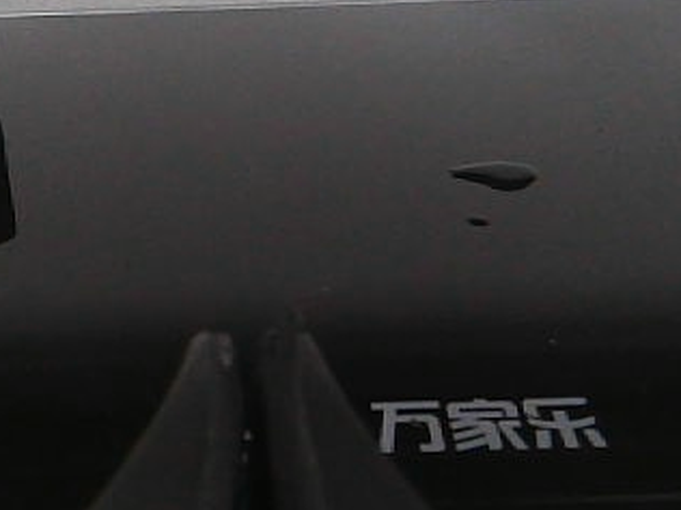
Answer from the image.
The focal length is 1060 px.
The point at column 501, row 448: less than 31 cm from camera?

yes

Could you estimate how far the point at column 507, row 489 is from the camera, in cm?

22.1 cm

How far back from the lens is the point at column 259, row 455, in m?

0.093 m

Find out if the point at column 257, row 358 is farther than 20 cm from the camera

no

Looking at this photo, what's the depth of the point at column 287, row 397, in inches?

3.8 in

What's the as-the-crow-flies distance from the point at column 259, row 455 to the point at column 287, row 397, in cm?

0.6 cm

